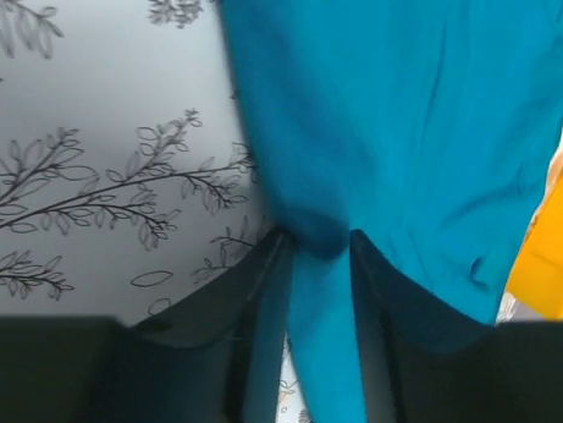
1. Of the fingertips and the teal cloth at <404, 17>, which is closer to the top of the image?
The teal cloth at <404, 17> is nearer the top of the image than the fingertips.
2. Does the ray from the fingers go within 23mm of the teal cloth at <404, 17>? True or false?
false
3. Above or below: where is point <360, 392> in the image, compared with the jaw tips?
Point <360, 392> appears below the jaw tips in the image.
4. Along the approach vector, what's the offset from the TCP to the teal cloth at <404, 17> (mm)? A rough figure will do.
Close to 45mm.
